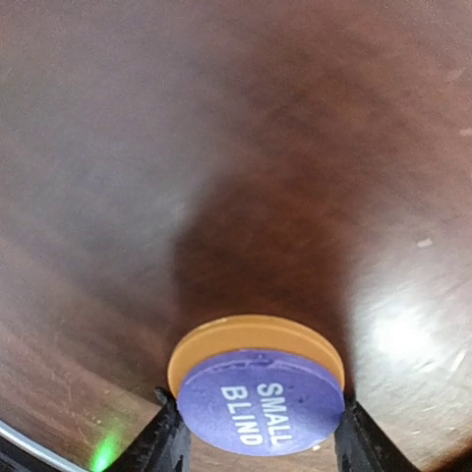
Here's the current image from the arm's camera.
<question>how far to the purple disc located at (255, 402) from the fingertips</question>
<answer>0.9 inches</answer>
